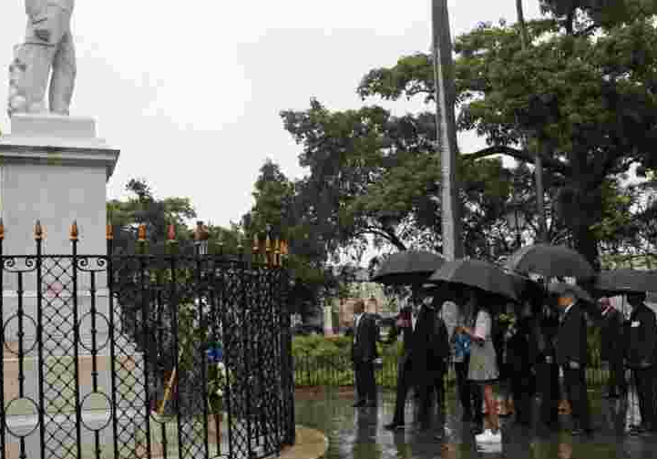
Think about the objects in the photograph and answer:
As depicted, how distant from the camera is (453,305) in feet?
55.0

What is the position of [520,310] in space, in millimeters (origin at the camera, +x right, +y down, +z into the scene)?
(2938, 1235, 12196)

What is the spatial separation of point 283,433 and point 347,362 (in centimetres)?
1131

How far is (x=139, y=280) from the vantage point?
24.4ft

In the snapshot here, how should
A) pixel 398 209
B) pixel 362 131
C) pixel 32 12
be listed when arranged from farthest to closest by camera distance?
pixel 362 131 → pixel 398 209 → pixel 32 12

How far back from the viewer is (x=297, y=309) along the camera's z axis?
3978cm

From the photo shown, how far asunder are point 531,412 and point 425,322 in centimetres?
318

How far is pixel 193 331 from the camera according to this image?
9229 mm

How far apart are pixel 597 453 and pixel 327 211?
23113 millimetres

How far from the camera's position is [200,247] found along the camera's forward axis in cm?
752

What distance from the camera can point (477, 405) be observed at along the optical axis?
36.8 feet

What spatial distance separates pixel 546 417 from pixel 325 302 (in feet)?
95.9

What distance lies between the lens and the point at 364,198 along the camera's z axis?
27.2 m

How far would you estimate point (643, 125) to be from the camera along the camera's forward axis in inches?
879

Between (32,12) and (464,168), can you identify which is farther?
(464,168)

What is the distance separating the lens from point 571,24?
2388 centimetres

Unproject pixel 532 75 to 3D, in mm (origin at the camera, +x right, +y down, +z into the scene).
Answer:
(5329, -4038, 20859)

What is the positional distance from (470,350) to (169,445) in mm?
4370

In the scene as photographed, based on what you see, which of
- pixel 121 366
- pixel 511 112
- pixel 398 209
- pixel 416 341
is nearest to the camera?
pixel 121 366

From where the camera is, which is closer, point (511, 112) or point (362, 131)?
point (511, 112)

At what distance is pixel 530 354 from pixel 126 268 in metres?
7.02

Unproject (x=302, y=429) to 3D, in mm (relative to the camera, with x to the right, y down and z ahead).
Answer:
(-353, 2757, 10851)

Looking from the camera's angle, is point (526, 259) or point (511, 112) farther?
point (511, 112)
